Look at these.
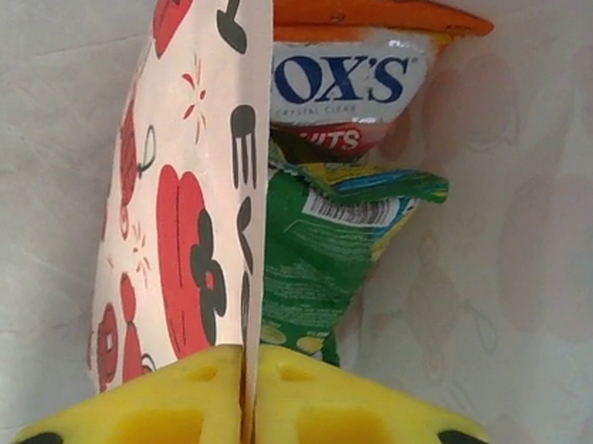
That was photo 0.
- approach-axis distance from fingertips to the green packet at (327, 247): 117 millimetres.
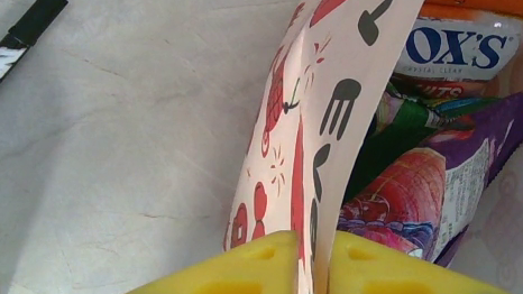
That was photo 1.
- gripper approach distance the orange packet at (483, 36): 156 millimetres.
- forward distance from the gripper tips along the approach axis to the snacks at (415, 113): 134 millimetres.
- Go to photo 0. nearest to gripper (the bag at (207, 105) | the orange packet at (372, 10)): The bag.
